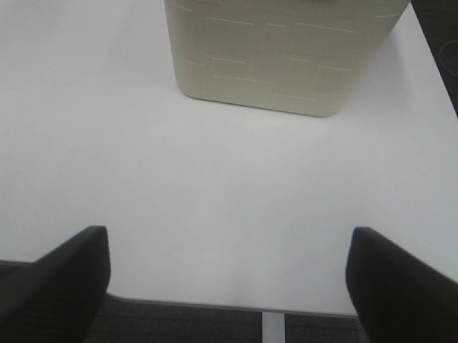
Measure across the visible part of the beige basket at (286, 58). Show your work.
Actual size ≈ 21.3 cm
Edges: (172, 58), (371, 58)
Size in pixels = 371 - 172 = 199 px
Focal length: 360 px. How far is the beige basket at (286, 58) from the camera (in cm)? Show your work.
Depth = focal length * actual size / size in pixels = 360 * 21.3 / 199 = 38.5 cm
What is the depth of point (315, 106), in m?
0.44
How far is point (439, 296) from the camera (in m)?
0.08
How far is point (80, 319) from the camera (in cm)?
9.9
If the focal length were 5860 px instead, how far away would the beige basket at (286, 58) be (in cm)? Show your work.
Depth = focal length * actual size / size in pixels = 5860 * 21.3 / 199 = 627.2 cm
